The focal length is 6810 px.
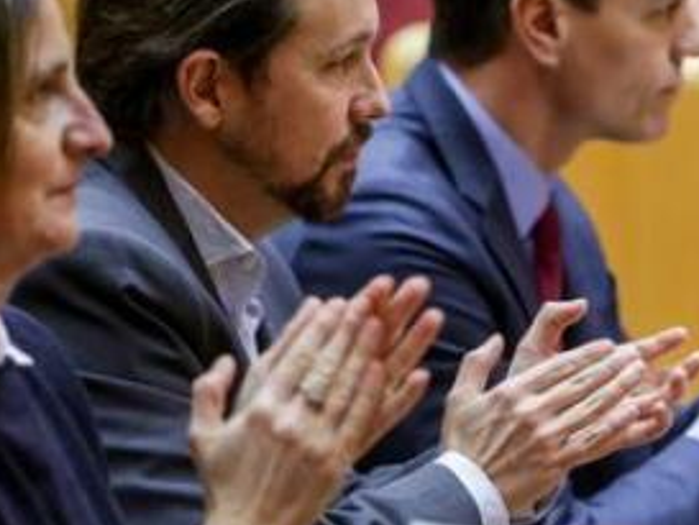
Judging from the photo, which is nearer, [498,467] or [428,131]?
[498,467]

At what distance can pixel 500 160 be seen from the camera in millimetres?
5267

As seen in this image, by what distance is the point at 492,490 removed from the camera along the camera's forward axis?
4.22m

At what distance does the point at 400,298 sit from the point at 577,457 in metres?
0.63

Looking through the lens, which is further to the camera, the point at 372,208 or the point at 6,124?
the point at 372,208

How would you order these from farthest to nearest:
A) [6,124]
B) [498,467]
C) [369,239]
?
[369,239], [498,467], [6,124]

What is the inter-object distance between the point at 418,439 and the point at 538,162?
51cm

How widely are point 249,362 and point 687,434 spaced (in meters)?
0.73

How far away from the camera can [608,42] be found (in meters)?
5.47

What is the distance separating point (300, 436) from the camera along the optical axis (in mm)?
3500

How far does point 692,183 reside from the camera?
20.8 feet

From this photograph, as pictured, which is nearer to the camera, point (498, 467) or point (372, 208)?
point (498, 467)

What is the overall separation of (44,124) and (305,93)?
3.09ft

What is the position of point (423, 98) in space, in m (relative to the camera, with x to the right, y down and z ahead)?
(0.06, -0.13, 5.32)

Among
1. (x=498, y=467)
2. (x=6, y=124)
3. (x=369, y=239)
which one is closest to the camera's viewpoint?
(x=6, y=124)

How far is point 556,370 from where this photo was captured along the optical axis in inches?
167

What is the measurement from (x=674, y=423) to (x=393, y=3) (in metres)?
3.36

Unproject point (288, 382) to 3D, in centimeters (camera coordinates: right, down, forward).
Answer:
(-3, 6, 353)

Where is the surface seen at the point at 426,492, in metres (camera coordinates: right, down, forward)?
(0.05, 0.14, 4.21)

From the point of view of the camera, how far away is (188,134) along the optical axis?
4.40 meters

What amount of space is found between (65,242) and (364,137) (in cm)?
106

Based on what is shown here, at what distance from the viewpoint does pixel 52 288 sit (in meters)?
4.21

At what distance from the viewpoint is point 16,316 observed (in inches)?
149
